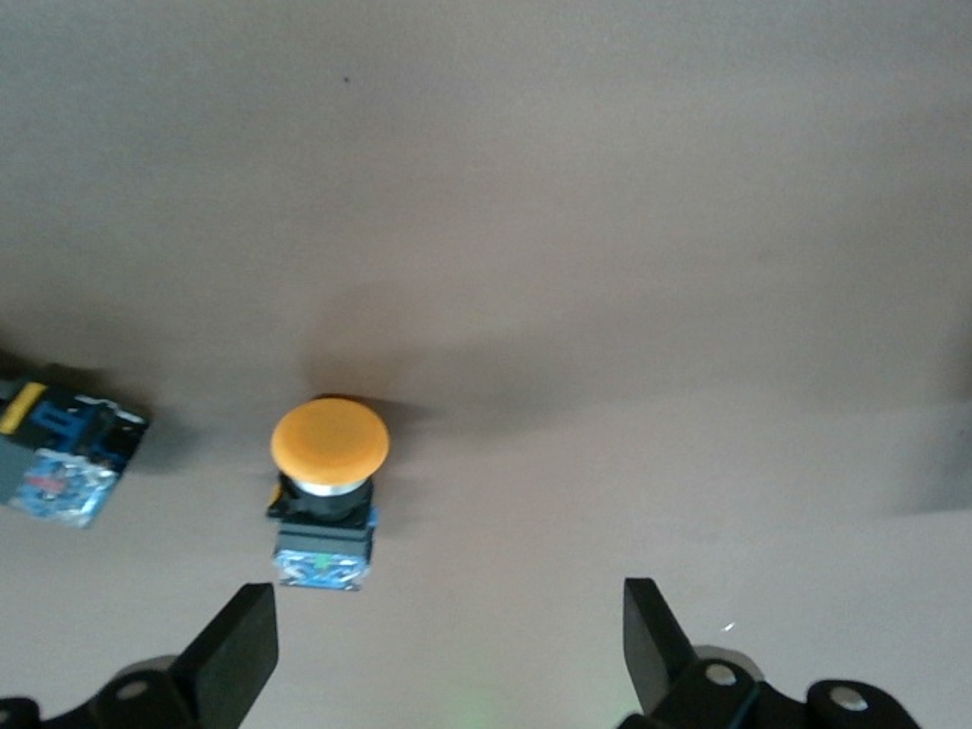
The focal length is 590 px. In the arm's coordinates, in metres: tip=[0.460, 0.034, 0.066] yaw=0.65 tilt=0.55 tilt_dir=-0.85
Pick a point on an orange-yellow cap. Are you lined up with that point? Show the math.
Orange-yellow cap: at (331, 439)
Going straight down, the gripper lands at: (454, 416)
Error right in the picture ≈ -0.041 m
Error up in the picture ≈ 0.010 m, after correcting for the viewing angle (in raw pixels, the point is below the landing spot)
Picture right, in the arm's axes = (cos(yaw), sin(yaw)) = (cos(0.65), sin(0.65)) = (0.796, 0.605)
Picture up, in the arm's axes = (-sin(yaw), cos(yaw)) = (-0.605, 0.796)
Move = error right · picture right + error up · picture up = -0.041 · (0.796, 0.605) + 0.010 · (-0.605, 0.796) = (-0.039, -0.017) m
New position = tip + move = (0.460, 0.034) + (-0.039, -0.017) = (0.421, 0.017) m
Distance to move = √((-0.039)² + (-0.017)²) = 0.043 m
Lined up (within 0.02 m)? 0.043 ≥ 0.02, so no
